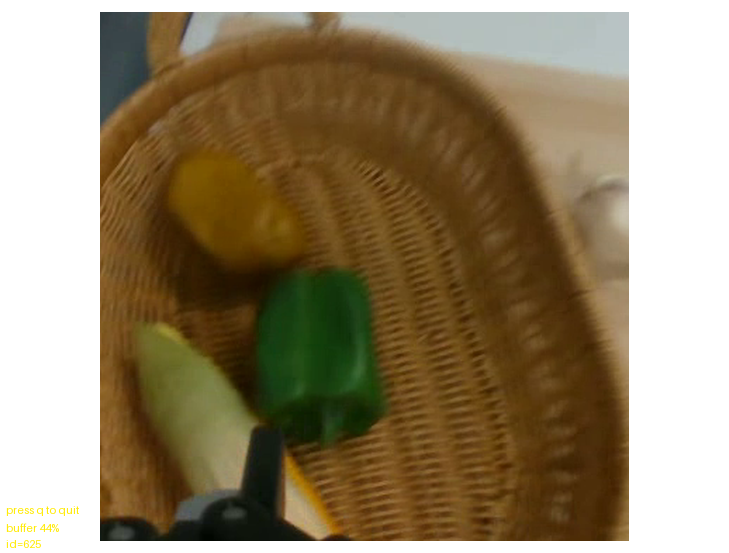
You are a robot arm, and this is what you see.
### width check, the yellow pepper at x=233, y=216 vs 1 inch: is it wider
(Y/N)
Y.

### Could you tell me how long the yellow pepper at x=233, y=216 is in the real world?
3.3 inches.

